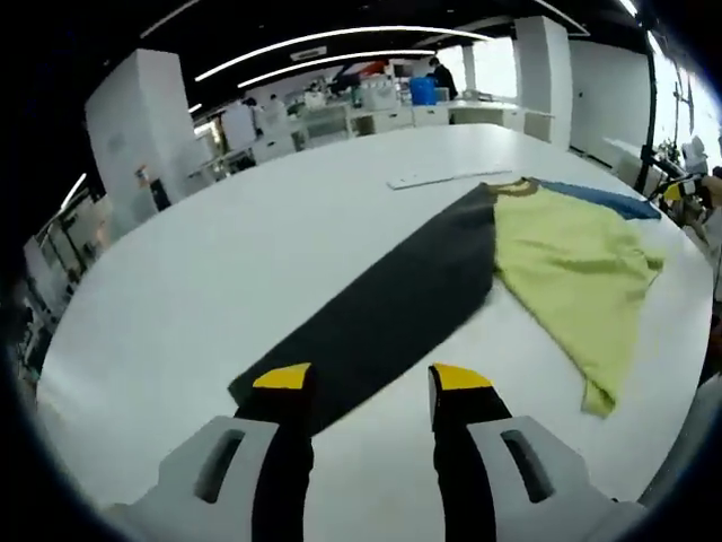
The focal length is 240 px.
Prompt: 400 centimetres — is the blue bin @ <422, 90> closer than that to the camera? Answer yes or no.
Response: yes

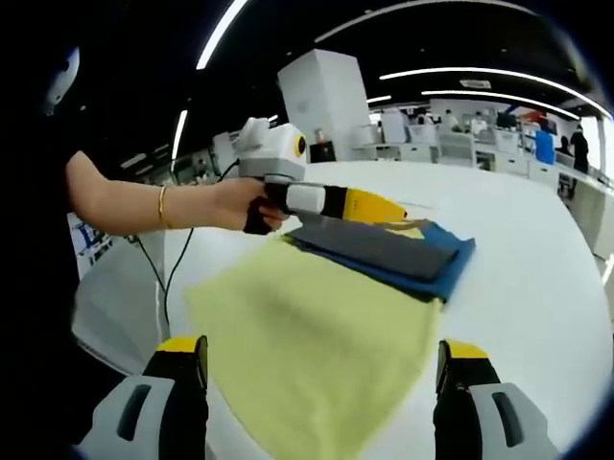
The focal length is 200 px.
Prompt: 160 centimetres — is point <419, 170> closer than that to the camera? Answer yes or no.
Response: yes

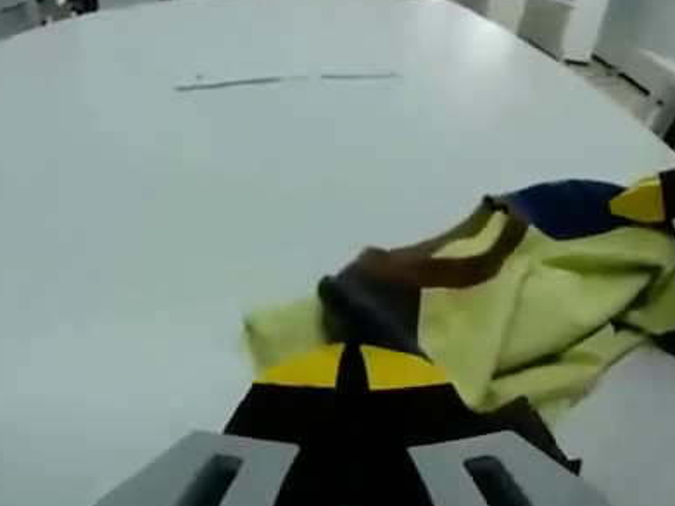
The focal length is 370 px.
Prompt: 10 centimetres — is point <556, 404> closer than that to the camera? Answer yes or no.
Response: no

